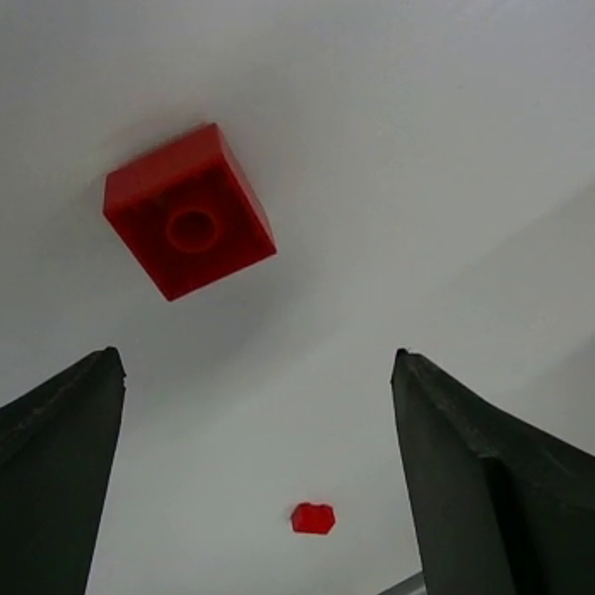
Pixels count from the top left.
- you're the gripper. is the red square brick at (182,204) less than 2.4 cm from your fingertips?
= nope
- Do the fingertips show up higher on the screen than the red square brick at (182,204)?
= nope
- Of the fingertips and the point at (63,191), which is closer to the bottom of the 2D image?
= the fingertips
